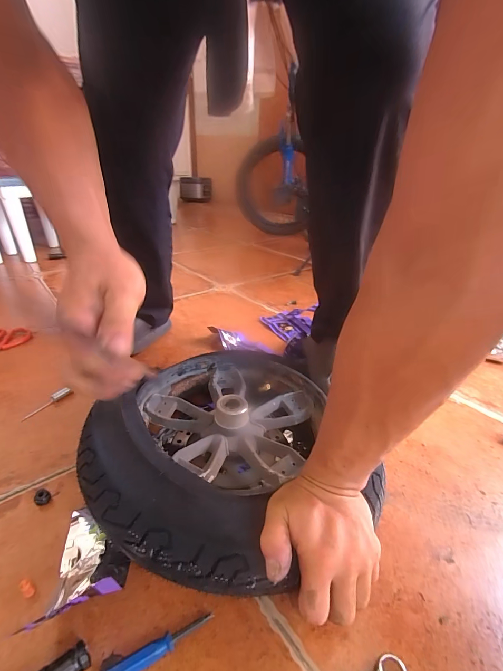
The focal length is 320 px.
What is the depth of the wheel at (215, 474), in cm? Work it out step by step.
Edge pixels: (76, 453), (310, 453)
Actual size ~ 30.3 cm
Apparent size = 310 - 76 = 234 px
Depth = focal length * actual size / apparent size = 320 * 30.3 / 234 = 41.4 cm
